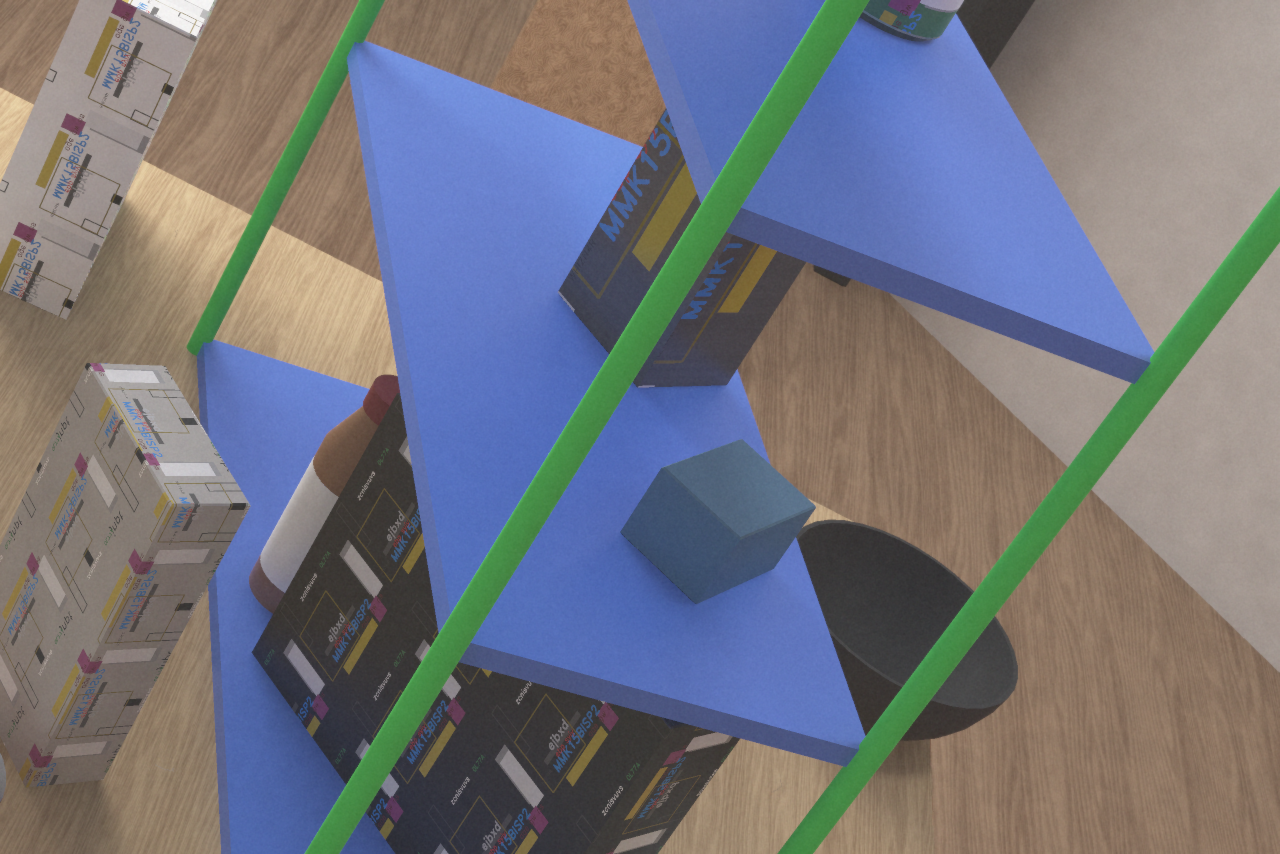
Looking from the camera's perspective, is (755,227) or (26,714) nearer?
(755,227)

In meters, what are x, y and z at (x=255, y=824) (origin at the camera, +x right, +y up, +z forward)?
(-0.175, -0.181, 1.088)

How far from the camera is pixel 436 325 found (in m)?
1.083

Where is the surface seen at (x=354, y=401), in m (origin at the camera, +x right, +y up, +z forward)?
(-0.167, 0.015, 1.403)

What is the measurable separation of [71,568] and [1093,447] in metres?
0.435

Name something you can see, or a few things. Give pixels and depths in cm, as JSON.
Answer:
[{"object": "bowl", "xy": [901, 626], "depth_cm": 148.3}, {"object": "box", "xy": [106, 568], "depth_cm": 100.4}]

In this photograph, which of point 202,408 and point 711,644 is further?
point 202,408

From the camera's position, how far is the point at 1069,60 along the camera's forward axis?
156.47 inches

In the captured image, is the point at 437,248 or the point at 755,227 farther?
the point at 437,248

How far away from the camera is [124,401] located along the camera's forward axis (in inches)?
39.72

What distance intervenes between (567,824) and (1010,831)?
2136 mm

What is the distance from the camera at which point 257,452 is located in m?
1.315

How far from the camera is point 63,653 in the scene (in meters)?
1.028

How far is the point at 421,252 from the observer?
1.130 m

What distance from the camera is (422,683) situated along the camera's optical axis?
912 mm

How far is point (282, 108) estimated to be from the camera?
365.5 centimetres

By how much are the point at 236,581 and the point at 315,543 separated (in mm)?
94

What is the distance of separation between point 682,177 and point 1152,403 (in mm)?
296
